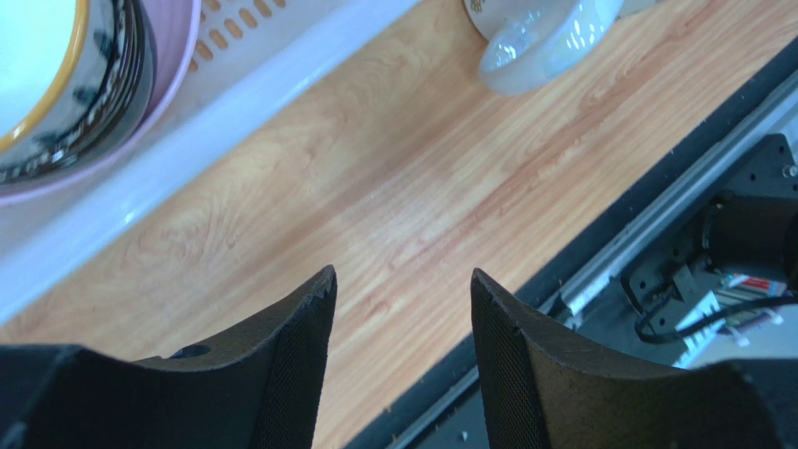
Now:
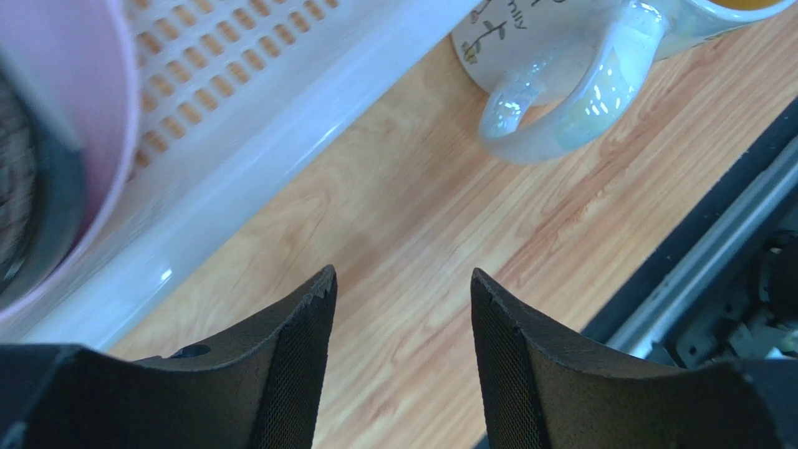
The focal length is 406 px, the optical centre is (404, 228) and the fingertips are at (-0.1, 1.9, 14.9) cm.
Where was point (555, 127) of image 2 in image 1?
[543, 57]
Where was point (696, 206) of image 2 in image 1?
[657, 164]
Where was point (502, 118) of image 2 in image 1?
[500, 59]
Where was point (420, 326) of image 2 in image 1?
[415, 238]
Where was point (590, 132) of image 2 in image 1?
[568, 64]
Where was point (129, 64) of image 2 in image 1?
out of view
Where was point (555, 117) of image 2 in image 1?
[543, 48]
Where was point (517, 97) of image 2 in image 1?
[514, 42]
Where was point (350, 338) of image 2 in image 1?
[355, 243]
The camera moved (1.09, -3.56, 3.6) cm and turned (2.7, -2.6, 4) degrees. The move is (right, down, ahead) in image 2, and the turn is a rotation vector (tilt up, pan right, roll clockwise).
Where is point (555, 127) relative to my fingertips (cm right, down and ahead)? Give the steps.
In image 1: (543, 57)
Lens distortion: small
Without the rotation = (543, 57) rotated by (-2.7, 2.6, -4) degrees = (549, 67)
Shift in y = 67 - 127 = -60 px
Pixels from centre = 67 - 228 = -161 px
Depth = (focal length · move down - pixels from centre · move ahead) / shift = (406 · (-3.56) - (-161) · 3.6) / (-60) = (-1445.36 - (-579.6)) / (-60) = -865.76 / (-60) = 14.4 cm
Right of the camera = (x - centre x) · depth / focal length = (555 - 404) · 14.4 / 406 = 5.4 cm
Down from the camera = (y - centre y) · depth / focal length = (127 - 228) · 14.4 / 406 = -3.6 cm
From the fingertips = (right, down, depth) - fingertips = (5.4, -3.6, 14.4) - (-0.1, 1.9, 14.9) = (5.5, -5.5, -0.5) cm
Is that point where the fingertips would close? no
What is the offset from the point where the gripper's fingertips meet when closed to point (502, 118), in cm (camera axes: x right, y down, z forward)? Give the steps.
In image 1: (500, 59)
Lens distortion: small
Without the rotation = (500, 59) rotated by (-2.7, 2.6, -4) degrees = (506, 72)
Shift in y = 72 - 118 = -46 px
Pixels from centre = 72 - 228 = -156 px
Depth = (focal length · move down - pixels from centre · move ahead) / shift = (406 · (-3.56) - (-156) · 3.6) / (-46) = (-1445.36 - (-561.6)) / (-46) = -883.76 / (-46) = 19.2 cm
Right of the camera = (x - centre x) · depth / focal length = (502 - 404) · 19.2 / 406 = 4.6 cm
Down from the camera = (y - centre y) · depth / focal length = (118 - 228) · 19.2 / 406 = -5.2 cm
From the fingertips = (right, down, depth) - fingertips = (4.6, -5.2, 19.2) - (-0.1, 1.9, 14.9) = (4.7, -7.1, 4.3) cm
Is that point where the fingertips would close? no
